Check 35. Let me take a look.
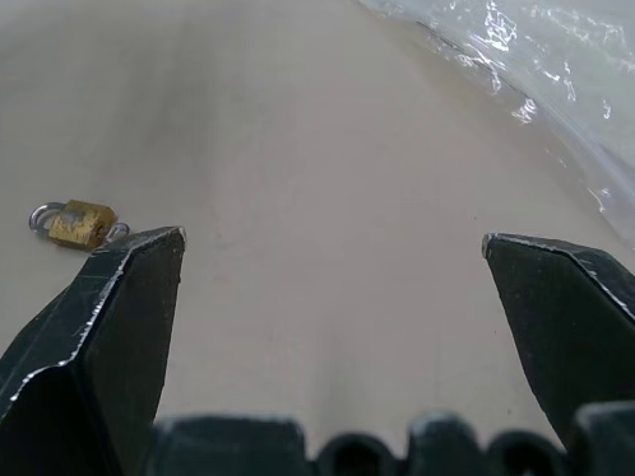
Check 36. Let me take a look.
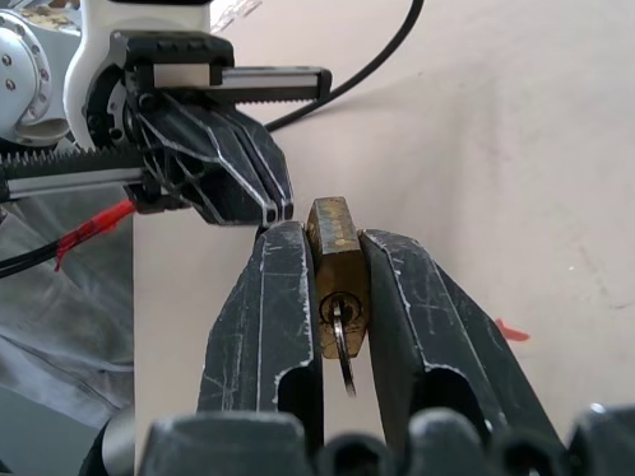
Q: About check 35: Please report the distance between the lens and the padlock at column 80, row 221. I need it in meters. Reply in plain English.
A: Looks like 0.230 metres.
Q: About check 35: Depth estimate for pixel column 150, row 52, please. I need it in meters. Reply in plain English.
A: It's roughly 0.322 metres from the lens.
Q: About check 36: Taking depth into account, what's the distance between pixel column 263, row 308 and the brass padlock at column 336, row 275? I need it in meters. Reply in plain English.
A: Estimated: 0.024 metres.
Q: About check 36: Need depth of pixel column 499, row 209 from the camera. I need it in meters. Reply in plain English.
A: The camera is 0.217 metres from pixel column 499, row 209.
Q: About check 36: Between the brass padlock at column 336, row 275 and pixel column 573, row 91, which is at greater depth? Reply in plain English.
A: Pixel column 573, row 91.
